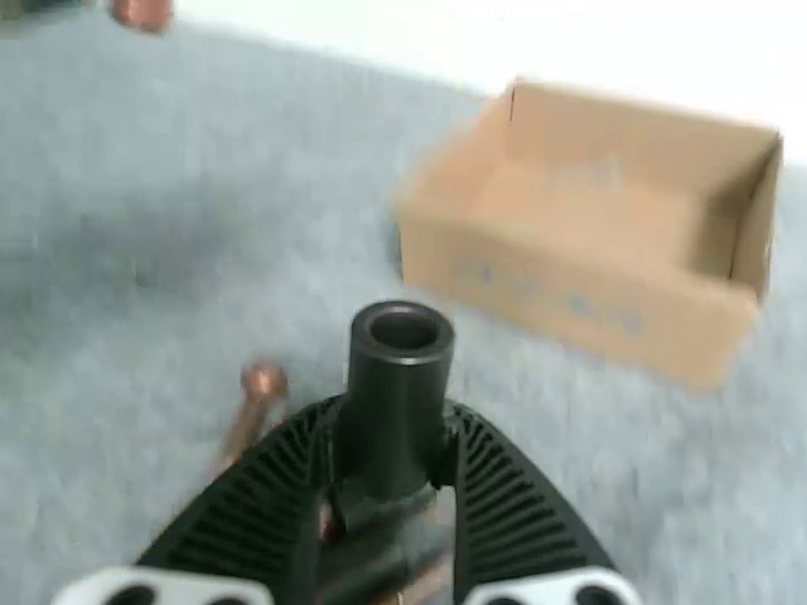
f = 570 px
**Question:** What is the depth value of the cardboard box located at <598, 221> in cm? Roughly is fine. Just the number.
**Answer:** 33

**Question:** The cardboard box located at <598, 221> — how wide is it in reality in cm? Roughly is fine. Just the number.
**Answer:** 15

